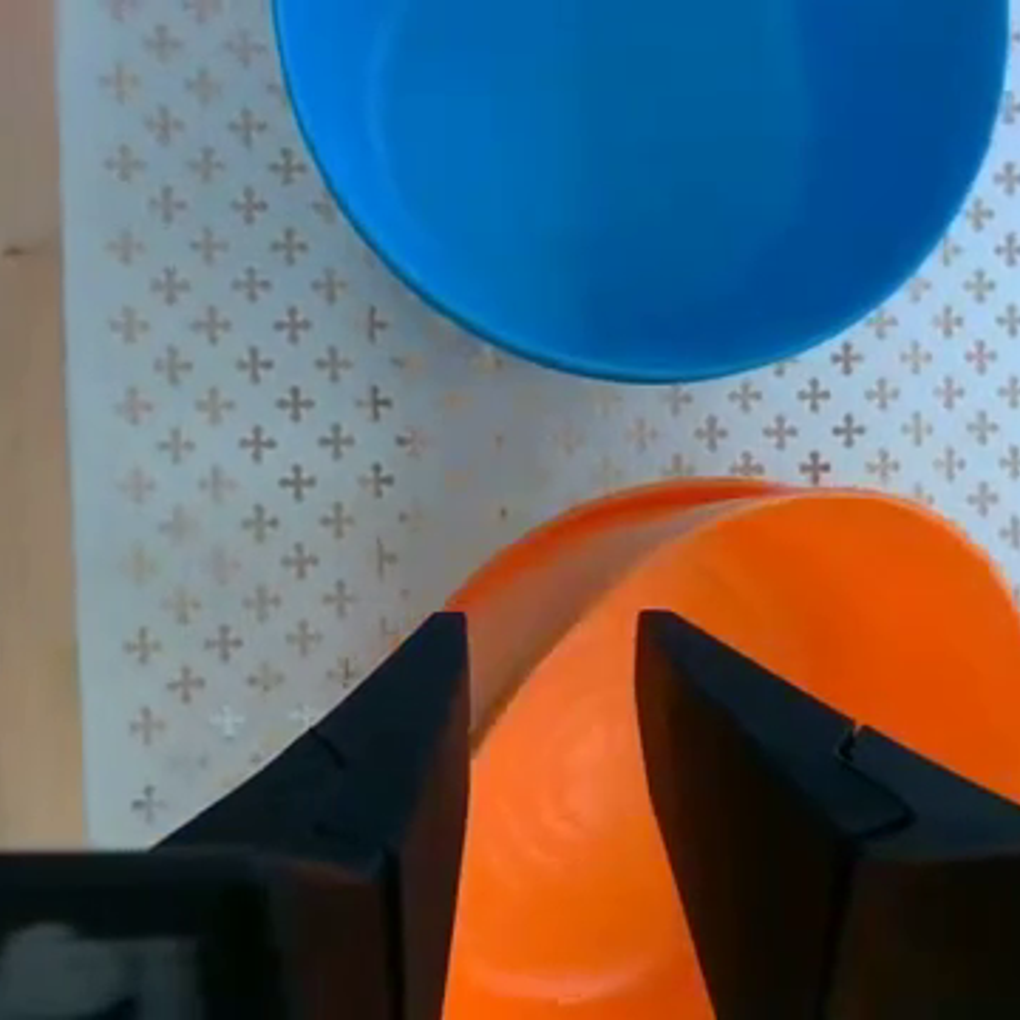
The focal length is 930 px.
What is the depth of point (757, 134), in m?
0.183
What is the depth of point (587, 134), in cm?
18.4
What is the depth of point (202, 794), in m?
0.188
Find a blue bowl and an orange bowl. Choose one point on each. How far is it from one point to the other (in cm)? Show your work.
Blue bowl: at (655, 179), depth ≈ 18.4 cm
Orange bowl: at (840, 582), depth ≈ 15.8 cm
Difference in the image plane ≈ 8.3 cm
Depth difference = 18.4 - 15.8 = 2.6 cm
Straight-line distance = √(difference in the image plane² + depth difference²) = √(8.3² + 2.6²) = 8.7 cm
